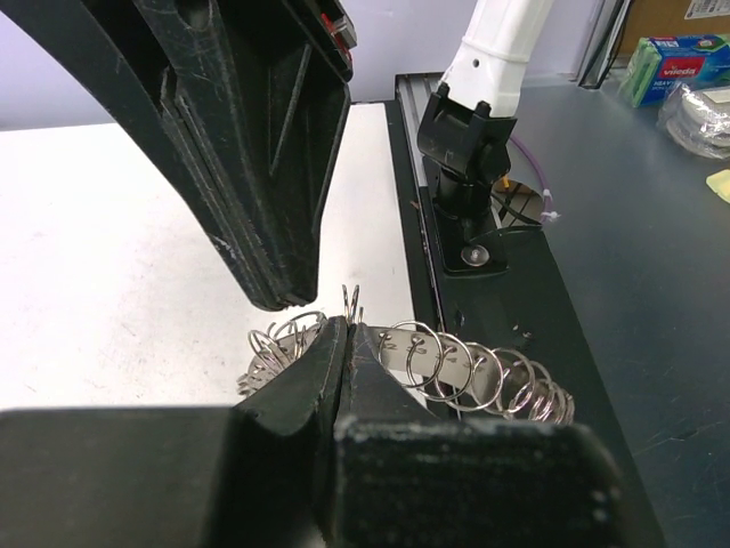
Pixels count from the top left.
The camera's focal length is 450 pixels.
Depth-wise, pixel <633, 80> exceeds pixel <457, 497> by 621 millimetres.
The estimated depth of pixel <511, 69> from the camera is 391 millimetres.
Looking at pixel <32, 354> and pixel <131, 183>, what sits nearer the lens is pixel <32, 354>.
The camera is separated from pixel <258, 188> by 119 millimetres.
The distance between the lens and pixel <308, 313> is 448 millimetres.
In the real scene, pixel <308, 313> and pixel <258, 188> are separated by 336 millimetres, point to point.
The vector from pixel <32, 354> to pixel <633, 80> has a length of 845 millimetres.
